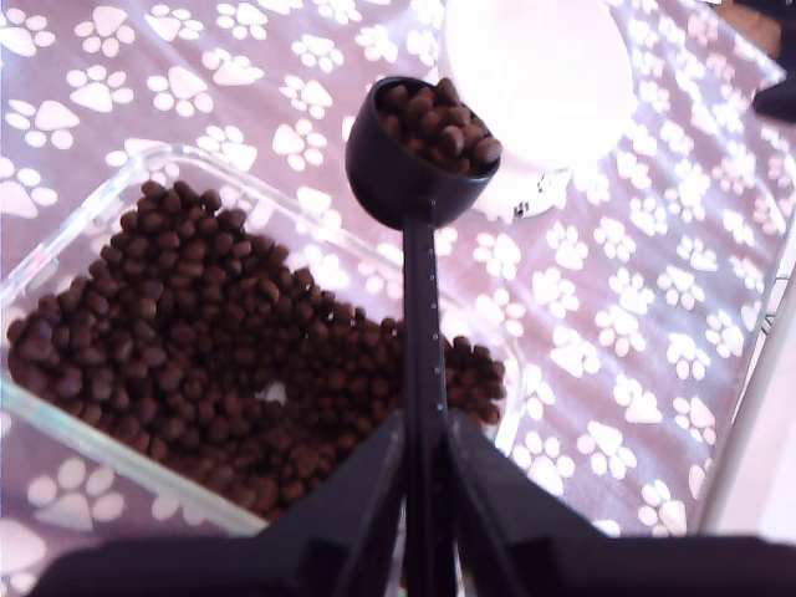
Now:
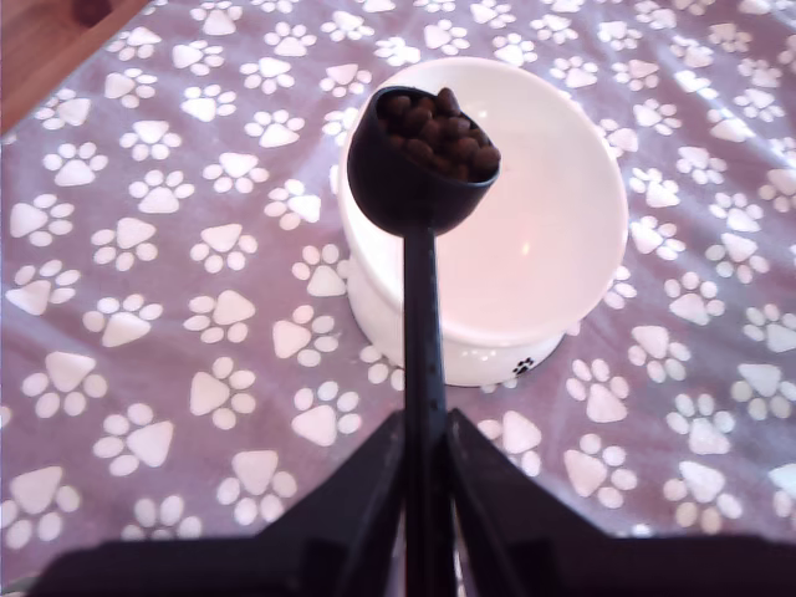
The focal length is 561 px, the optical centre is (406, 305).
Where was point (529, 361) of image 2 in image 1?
[526, 206]
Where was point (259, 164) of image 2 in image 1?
[356, 8]
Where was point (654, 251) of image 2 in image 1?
[629, 178]
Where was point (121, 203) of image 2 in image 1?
out of view
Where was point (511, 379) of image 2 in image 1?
[509, 217]
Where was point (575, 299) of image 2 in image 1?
[579, 154]
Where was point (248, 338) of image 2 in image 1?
[324, 118]
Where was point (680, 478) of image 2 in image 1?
[609, 314]
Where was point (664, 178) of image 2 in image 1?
[649, 137]
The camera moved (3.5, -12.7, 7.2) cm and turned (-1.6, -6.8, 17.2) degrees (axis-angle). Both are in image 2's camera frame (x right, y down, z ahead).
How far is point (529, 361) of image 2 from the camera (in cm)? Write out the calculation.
Match in image 1: (526, 206)
Lens distortion: small
Without the rotation = (526, 206) rotated by (1.6, 6.8, -17.2) degrees = (559, 144)
Parallax in y = 144 - 361 = -217 px
Pixels from centre = 144 - 305 = -161 px
Depth = (focal length * move down - pixels from centre * move ahead) / parallax = (561 * (-12.7) - (-161) * 7.2) / (-217) = (-7124.7 - (-1159.2)) / (-217) = -5965.5 / (-217) = 27.5 cm
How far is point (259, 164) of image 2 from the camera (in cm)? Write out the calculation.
Match in image 1: (356, 8)
Lens distortion: small
Without the rotation = (356, 8) rotated by (1.6, 6.8, -17.2) degrees = (333, 10)
Parallax in y = 10 - 164 = -154 px
Pixels from centre = 10 - 305 = -295 px
Depth = (focal length * move down - pixels from centre * move ahead) / parallax = (561 * (-12.7) - (-295) * 7.2) / (-154) = (-7124.7 - (-2124)) / (-154) = -5000.7 / (-154) = 32.5 cm
